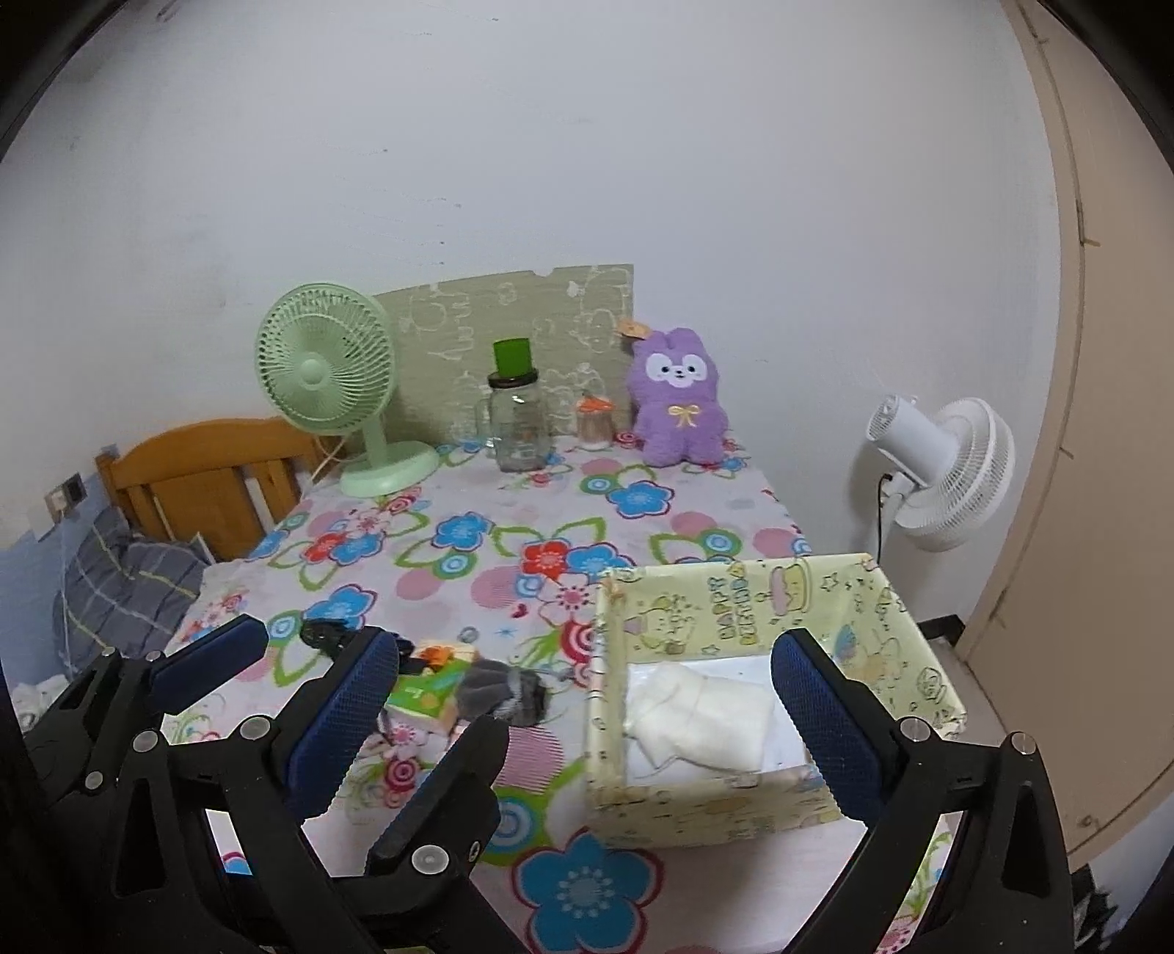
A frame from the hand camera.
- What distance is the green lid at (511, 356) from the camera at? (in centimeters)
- ~58.3 centimeters
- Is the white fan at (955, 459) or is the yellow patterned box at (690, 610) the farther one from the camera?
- the white fan
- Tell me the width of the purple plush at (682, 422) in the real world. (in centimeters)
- ~11.8 centimeters
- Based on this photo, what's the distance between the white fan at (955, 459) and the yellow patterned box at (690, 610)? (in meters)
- ~0.617 meters
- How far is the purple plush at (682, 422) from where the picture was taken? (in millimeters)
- ~609 millimeters
